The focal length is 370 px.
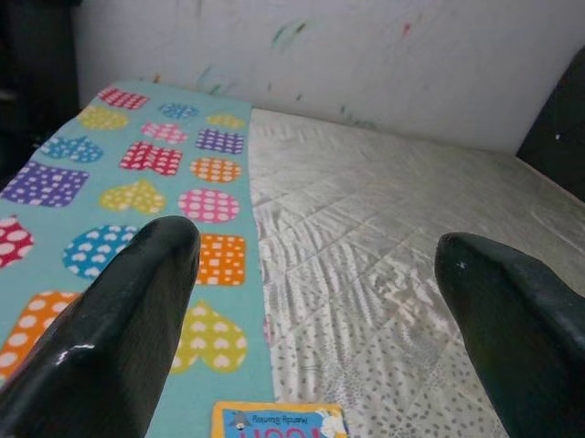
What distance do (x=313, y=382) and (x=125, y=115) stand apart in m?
0.878

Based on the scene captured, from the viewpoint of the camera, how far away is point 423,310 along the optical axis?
652 millimetres

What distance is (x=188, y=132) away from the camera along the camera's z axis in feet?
3.403

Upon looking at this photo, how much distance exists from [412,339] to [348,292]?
12.8cm

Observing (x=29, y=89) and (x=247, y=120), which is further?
(x=247, y=120)

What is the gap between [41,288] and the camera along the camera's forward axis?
51.6 cm

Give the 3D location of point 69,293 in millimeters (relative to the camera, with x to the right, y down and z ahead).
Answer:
(-318, 106, 521)

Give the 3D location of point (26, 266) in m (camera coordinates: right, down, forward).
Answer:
(-0.395, 0.071, 0.542)

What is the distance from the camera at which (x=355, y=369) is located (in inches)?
20.41

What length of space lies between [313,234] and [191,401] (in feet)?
1.378

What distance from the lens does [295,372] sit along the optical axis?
49.4cm

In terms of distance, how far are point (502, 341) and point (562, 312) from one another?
1.5 centimetres

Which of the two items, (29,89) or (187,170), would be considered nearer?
(187,170)

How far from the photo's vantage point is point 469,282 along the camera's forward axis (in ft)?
0.280

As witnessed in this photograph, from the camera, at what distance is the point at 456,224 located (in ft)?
3.164

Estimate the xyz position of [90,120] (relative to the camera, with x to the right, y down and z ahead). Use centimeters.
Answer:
(-52.1, -24.8, 94.0)

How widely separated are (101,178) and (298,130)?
69.9 centimetres

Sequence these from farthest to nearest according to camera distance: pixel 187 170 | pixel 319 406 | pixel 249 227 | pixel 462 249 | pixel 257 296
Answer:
pixel 187 170 > pixel 249 227 > pixel 257 296 > pixel 319 406 > pixel 462 249

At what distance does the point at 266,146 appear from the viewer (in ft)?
3.628

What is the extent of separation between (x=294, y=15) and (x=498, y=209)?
36.25 inches

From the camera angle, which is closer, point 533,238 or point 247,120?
point 533,238

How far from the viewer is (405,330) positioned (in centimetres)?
60.1

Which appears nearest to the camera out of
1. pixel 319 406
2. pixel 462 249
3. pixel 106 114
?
pixel 462 249
